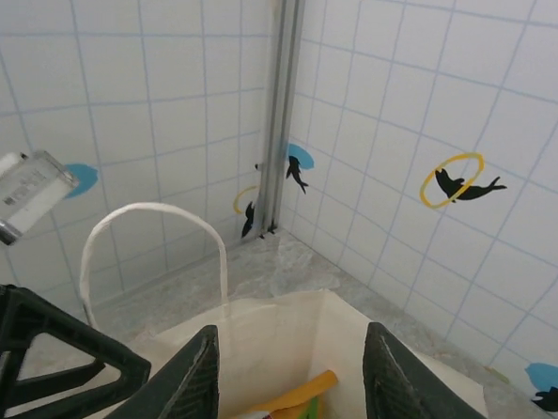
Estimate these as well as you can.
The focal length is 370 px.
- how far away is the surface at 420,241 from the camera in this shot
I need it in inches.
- approx. 22.6 inches
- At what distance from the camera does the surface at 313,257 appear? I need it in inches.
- approx. 28.1 inches
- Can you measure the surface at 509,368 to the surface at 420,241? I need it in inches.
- approx. 8.7 inches
